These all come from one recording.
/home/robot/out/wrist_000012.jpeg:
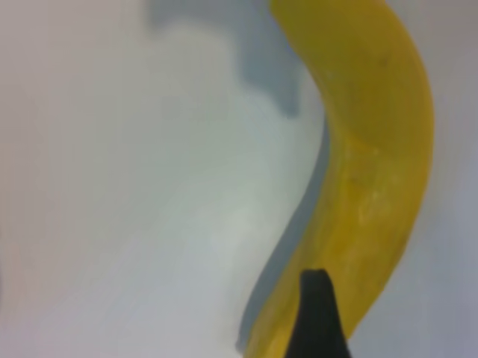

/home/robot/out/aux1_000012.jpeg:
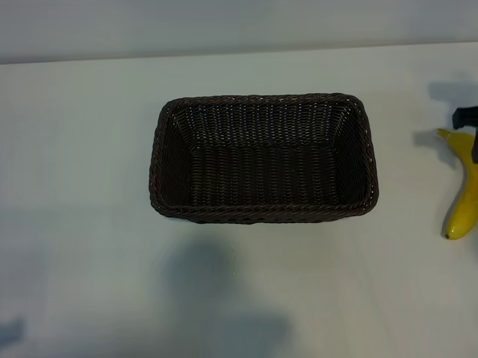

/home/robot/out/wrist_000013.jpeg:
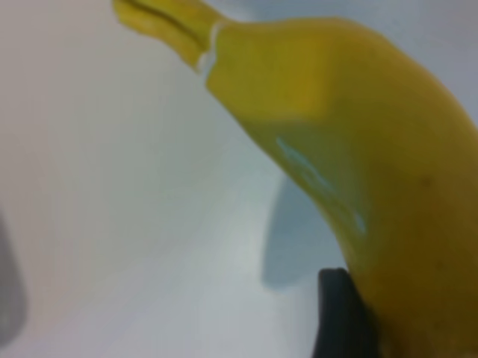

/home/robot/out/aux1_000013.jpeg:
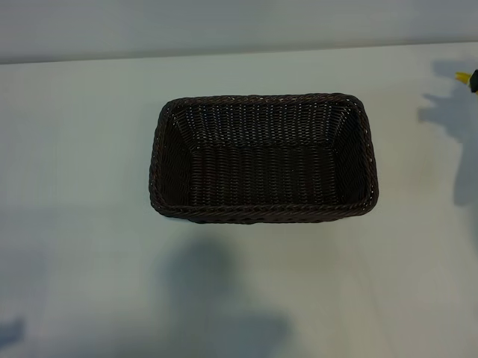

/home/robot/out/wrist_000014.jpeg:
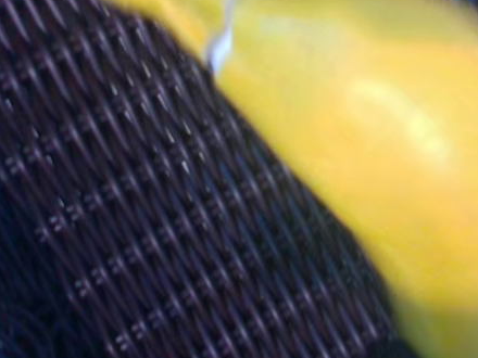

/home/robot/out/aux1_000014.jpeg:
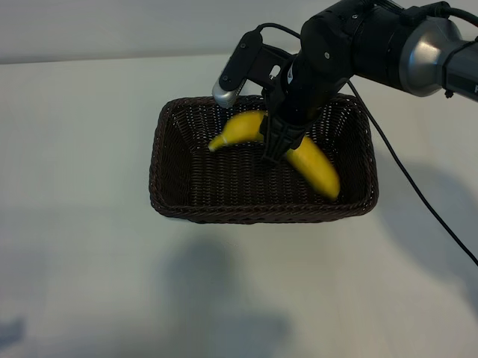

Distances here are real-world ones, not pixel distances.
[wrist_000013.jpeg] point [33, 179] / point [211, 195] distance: 10.5 cm
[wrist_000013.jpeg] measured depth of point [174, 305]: 23.9 cm
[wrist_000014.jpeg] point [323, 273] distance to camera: 22.7 cm
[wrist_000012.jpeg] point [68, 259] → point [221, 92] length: 12.6 cm
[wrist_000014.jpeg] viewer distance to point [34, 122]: 21.0 cm
